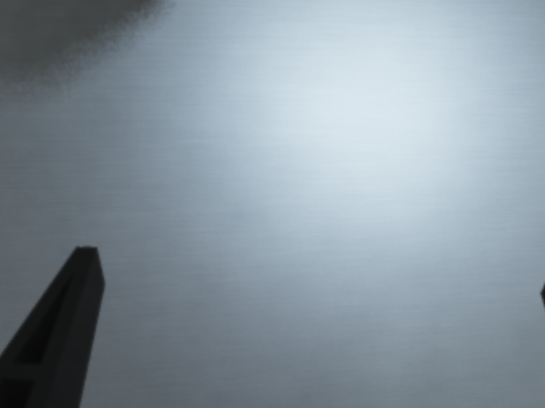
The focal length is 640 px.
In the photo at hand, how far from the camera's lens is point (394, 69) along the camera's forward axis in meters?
0.206

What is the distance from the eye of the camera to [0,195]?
0.194 m

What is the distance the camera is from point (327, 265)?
0.228 m

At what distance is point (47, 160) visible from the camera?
0.633 feet

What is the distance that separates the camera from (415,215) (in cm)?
22.8

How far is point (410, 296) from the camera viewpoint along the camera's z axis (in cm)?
24.1

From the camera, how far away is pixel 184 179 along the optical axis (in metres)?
0.205

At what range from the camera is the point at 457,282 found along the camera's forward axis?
24.3cm

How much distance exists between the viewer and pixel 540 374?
269mm
